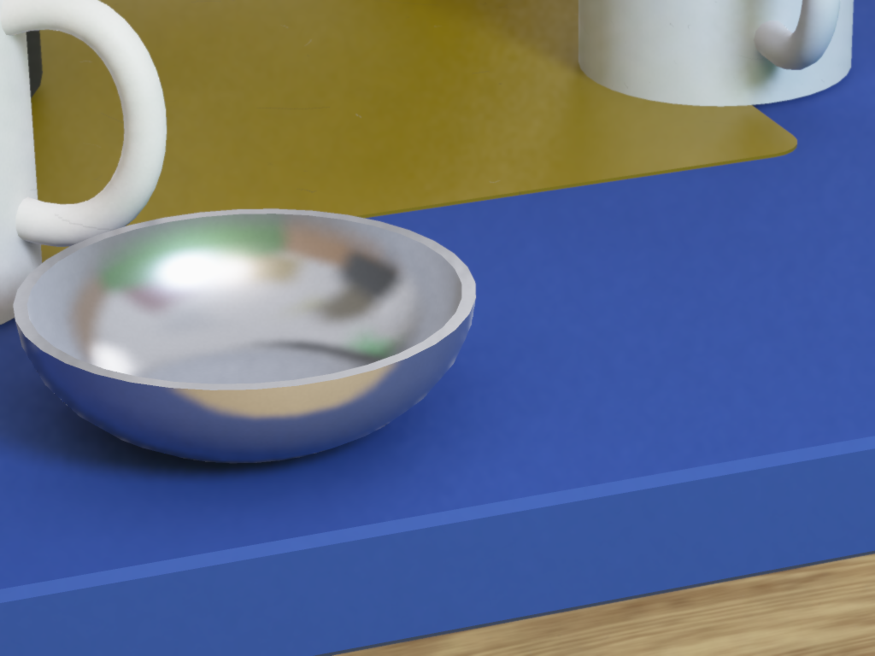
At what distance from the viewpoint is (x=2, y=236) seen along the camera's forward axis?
2.488 ft

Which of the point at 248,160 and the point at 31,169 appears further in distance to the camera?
the point at 248,160

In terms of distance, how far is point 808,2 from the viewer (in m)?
0.85

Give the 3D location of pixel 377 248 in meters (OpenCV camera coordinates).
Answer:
(-0.014, -0.018, 0.742)

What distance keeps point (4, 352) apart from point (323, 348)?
2.98 inches

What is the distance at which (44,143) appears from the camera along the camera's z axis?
2.877ft

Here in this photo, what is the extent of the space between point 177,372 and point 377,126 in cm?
17.3

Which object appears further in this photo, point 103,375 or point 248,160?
point 248,160

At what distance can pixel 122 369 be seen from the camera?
28.62 inches

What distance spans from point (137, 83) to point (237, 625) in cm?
14.0

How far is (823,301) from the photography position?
772 mm

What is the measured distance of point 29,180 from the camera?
0.77 m

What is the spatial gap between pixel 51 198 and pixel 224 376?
0.427 feet

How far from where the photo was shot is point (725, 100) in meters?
0.90

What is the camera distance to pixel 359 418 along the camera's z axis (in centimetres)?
67.5

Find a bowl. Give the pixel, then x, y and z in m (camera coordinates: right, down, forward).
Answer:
(245, 330), at (-0.044, 0.000, 0.745)

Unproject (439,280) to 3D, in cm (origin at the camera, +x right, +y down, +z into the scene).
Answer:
(0.0, -1.1, 72.5)

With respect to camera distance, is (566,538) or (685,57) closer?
(566,538)
